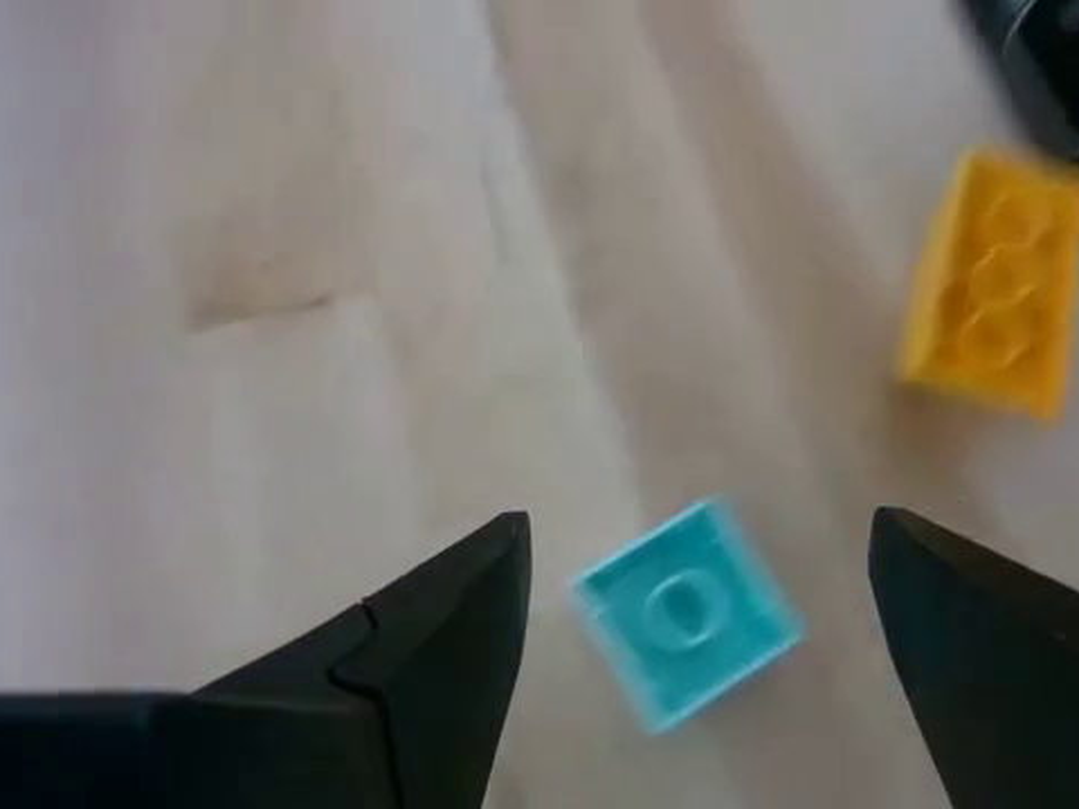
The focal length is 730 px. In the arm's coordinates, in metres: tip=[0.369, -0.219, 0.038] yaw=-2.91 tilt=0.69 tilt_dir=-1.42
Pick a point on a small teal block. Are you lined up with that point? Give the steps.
Small teal block: at (684, 612)
Where the gripper would land if it went straight down: (682, 566)
Error right in the picture ≈ 0.001 m
Error up in the picture ≈ -0.008 m
Picture right, in the arm's axes = (cos(yaw), sin(yaw)) = (cos(-2.91), sin(-2.91)) = (-0.973, -0.230)
Picture up, in the arm's axes = (-sin(yaw), cos(yaw)) = (0.230, -0.973)
Move = error right × picture right + error up × picture up = 0.001 × (-0.973, -0.230) + (-0.008) × (0.230, -0.973) = (-0.003, 0.008) m
New position = tip + move = (0.369, -0.219) + (-0.003, 0.008) = (0.366, -0.211) m
Length of the move = √((-0.003)² + 0.008²) = 0.009 m
Lined up (within 0.02 m)? 0.009 < 0.02, so yes
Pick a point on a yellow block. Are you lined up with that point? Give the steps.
Yellow block: at (999, 279)
Where the gripper would land if it went straight down: (682, 566)
Error right in the picture ≈ 0.074 m
Error up in the picture ≈ 0.065 m
Picture right, in the arm's axes = (cos(yaw), sin(yaw)) = (cos(-2.91), sin(-2.91)) = (-0.973, -0.230)
Picture up, in the arm's axes = (-sin(yaw), cos(yaw)) = (0.230, -0.973)
Move = error right × picture right + error up × picture up = 0.074 × (-0.973, -0.230) + 0.065 × (0.230, -0.973) = (-0.057, -0.080) m
New position = tip + move = (0.369, -0.219) + (-0.057, -0.080) = (0.312, -0.299) m
Length of the move = √((-0.057)² + (-0.080)²) = 0.098 m
Lined up (within 0.02 m)? 0.098 ≥ 0.02, so no
